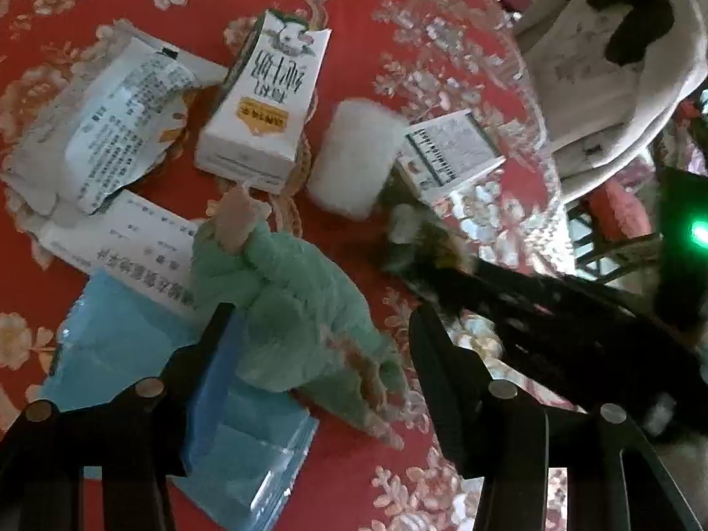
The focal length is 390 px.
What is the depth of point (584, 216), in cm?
134.0
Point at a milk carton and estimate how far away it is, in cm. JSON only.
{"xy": [250, 139], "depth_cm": 18.1}
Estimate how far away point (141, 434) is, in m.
0.06
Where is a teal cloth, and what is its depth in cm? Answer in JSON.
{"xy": [299, 303], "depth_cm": 13.0}
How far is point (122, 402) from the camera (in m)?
0.07
